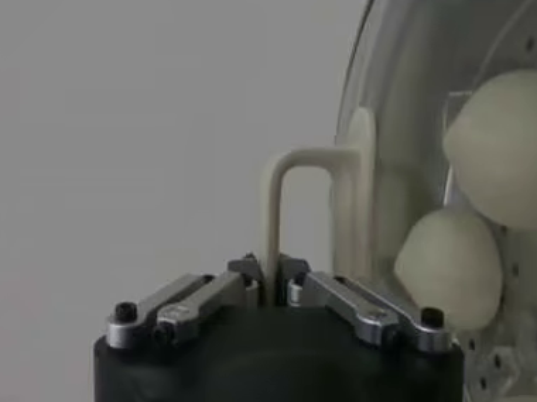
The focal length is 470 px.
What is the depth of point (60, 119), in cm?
55.7
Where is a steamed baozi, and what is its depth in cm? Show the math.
Position in the image: (523, 147)
Edge pixels: (520, 69), (520, 229)
Size in pixels = 229 − 69 = 160 px
Physical size ≈ 7.7 cm
Depth = focal length × physical size ÷ size in pixels = 470 × 7.7 ÷ 160 = 22.6 cm
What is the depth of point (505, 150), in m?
0.21
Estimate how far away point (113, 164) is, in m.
0.56
